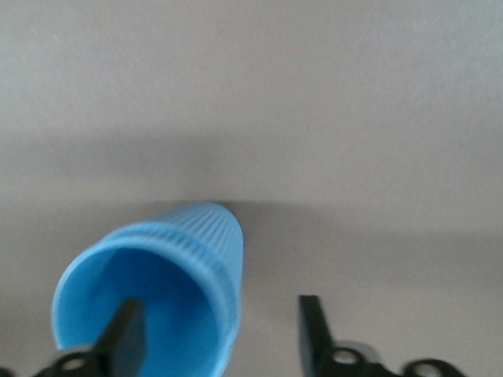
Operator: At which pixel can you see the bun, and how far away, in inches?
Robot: I don't see the bun anywhere in the frame.
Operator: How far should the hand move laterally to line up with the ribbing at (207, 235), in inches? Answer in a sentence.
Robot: I need to move sideways to line up with the ribbing at (207, 235), and the move is 0.4 inches left.
